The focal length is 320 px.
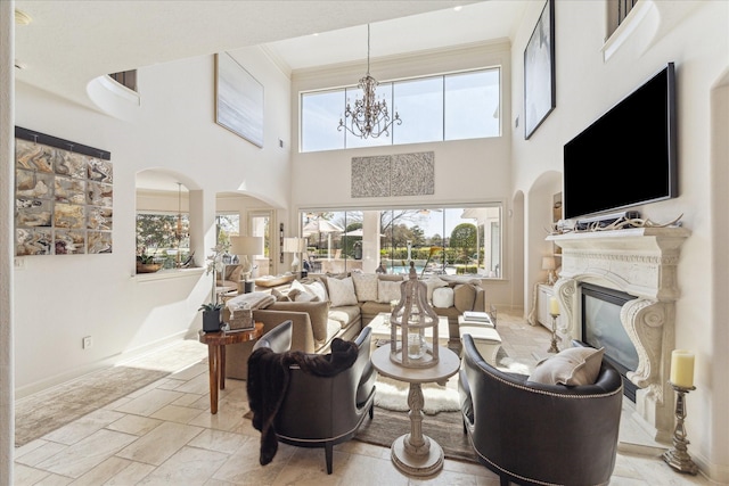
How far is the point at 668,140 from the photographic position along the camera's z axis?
2.17m

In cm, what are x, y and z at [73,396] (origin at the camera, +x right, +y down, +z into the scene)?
(-256, 135, 279)

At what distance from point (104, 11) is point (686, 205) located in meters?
3.80

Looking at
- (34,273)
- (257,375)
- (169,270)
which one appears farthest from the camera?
(169,270)

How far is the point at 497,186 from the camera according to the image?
661 centimetres

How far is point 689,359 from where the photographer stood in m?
1.85

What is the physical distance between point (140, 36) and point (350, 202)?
5385 millimetres

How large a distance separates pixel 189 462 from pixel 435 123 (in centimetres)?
702

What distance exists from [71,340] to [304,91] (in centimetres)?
666

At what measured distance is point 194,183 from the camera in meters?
4.67

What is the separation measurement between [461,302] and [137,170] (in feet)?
14.7

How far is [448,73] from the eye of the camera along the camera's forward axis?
6.85 metres

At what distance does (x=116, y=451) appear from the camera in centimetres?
209

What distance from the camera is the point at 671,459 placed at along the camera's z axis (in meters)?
1.95

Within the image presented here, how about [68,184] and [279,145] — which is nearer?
[68,184]

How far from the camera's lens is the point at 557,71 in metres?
4.21

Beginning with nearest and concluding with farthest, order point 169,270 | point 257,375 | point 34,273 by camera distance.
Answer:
1. point 257,375
2. point 34,273
3. point 169,270

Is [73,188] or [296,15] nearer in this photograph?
[296,15]

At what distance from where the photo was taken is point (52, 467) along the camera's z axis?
195 cm

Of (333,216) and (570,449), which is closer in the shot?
(570,449)

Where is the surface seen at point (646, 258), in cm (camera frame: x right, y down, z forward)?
(205, 12, 230)

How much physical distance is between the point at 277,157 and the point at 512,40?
17.7ft

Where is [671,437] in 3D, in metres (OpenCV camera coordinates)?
(2.07, 1.31, 2.14)
